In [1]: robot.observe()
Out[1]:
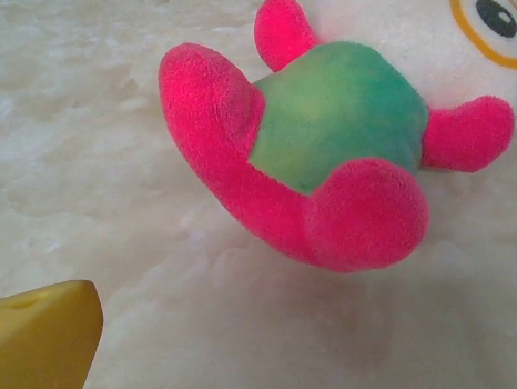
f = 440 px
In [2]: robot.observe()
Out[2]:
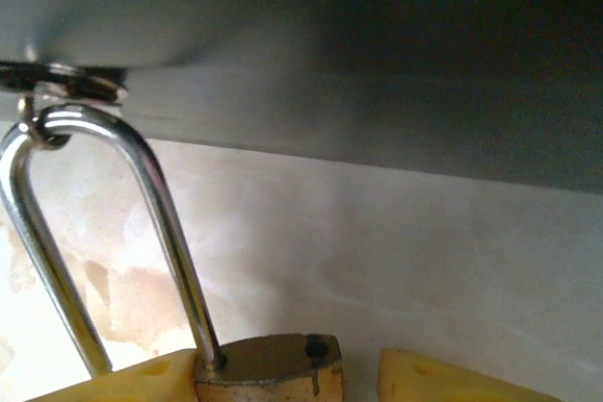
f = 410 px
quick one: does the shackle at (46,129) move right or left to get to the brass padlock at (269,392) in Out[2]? Right
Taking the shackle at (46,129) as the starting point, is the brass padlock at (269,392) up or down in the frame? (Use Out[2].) Down
